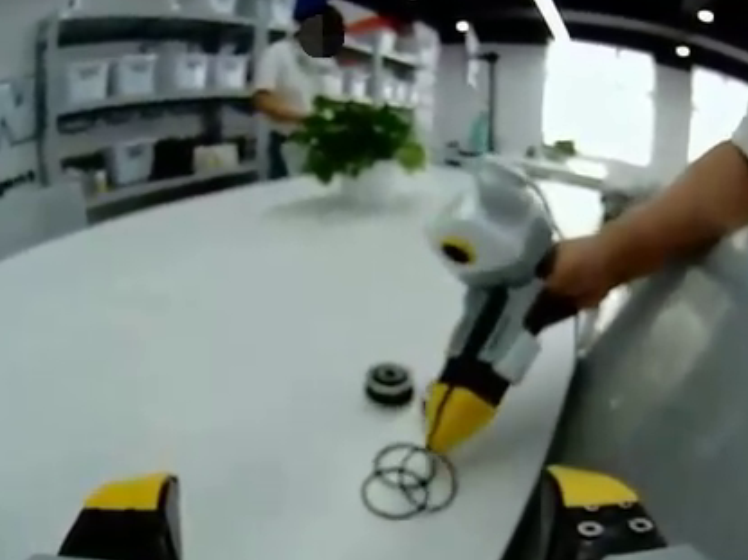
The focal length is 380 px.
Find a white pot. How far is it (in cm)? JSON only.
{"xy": [377, 186], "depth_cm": 95.5}
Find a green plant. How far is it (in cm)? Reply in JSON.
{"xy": [348, 135], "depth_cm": 86.7}
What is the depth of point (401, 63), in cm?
371.4
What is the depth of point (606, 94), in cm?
364.2
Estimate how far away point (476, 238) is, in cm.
23.4
